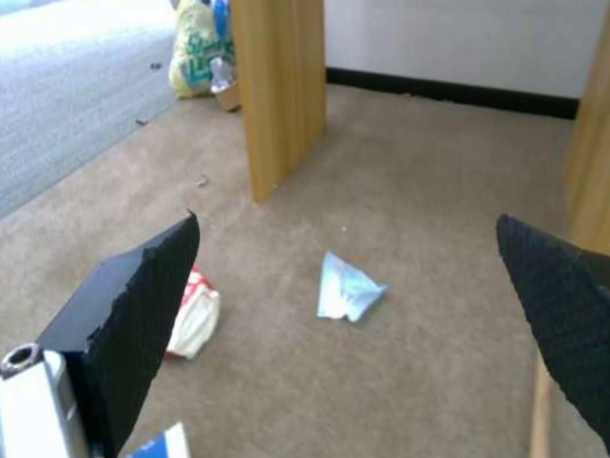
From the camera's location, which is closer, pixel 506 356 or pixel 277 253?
pixel 506 356

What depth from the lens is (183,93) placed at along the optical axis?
1.35 metres

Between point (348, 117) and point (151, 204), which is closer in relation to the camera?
point (151, 204)

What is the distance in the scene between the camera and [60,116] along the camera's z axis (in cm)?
134.5

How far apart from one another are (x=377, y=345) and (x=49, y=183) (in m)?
0.95

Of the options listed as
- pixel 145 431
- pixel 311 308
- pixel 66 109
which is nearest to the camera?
pixel 145 431

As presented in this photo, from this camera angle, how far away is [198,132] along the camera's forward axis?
1.17 metres

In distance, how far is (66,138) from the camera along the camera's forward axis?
121.2 centimetres

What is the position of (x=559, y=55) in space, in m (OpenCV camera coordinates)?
(0.732, -0.374, 1.016)

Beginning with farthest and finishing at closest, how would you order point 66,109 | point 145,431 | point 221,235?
point 66,109 → point 221,235 → point 145,431

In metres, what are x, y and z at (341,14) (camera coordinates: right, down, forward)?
(0.126, -0.558, 1.264)

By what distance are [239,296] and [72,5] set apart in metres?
3.02

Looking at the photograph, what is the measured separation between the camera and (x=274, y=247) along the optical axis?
0.76 meters

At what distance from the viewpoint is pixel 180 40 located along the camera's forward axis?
4.317 ft

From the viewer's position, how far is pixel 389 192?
866mm

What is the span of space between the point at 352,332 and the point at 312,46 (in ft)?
2.04

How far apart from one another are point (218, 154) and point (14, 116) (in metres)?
0.88

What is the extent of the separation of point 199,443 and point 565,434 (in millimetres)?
484

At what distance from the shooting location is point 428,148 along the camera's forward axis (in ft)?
3.26

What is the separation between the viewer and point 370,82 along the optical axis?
4.249 feet

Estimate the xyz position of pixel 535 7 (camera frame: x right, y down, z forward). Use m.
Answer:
(0.652, -0.470, 1.003)

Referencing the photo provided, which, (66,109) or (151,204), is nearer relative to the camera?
(151,204)

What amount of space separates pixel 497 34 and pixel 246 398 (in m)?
1.05
